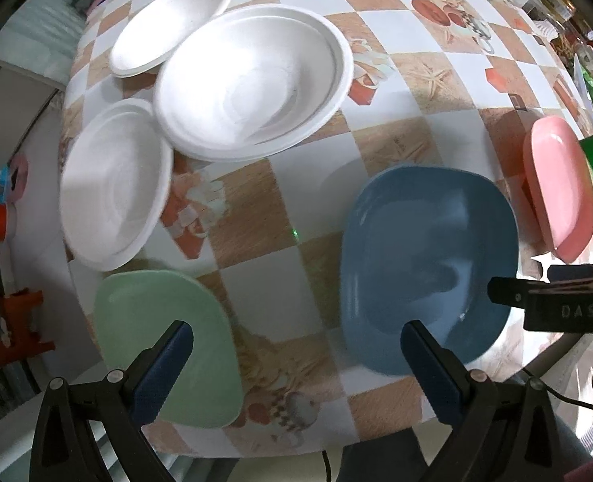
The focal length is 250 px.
Input: Roughly how far is the tablecloth at (x=302, y=267) from the pale green plate at (x=207, y=353) in the actual scene? In m, please.
Output: 0.120
Input: What's the 3D distance the spot at pixel (x=258, y=200) to the blue plate at (x=427, y=259)? In m, please.
Output: 0.150
Input: Where along the depth axis is the spot at pixel (x=478, y=264), counting from the camera? In m, please.
Output: 0.179
Input: How far off is the tablecloth at (x=302, y=267) from whoever took this picture? In m, please.
Output: 0.205
Input: Please tell me the depth of the spot at pixel (x=198, y=223) as seen from the camera. In m, please.
Output: 0.210
Input: Tell me how far into the scene the blue plate at (x=427, y=259) sits, measured from the camera. In m, please.
Output: 0.187
Input: Is it more than 0.28 m from the camera to the pale green plate at (x=207, y=353)?
Output: No.
Input: Estimate the true distance between the spot at pixel (x=246, y=281) and the spot at pixel (x=172, y=246). In m, please.
Output: 0.079
